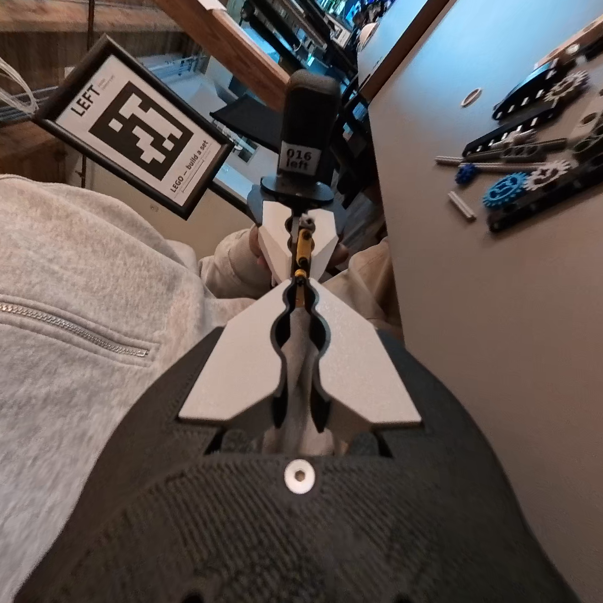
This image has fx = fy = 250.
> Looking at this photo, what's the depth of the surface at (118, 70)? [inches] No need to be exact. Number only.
21
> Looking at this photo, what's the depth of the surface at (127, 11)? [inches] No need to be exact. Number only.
130
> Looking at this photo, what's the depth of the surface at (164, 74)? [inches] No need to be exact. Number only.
162
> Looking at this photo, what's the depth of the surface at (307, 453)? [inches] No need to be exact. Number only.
7
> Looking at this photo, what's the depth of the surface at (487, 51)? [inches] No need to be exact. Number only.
10
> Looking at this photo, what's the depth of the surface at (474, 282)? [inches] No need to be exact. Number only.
5
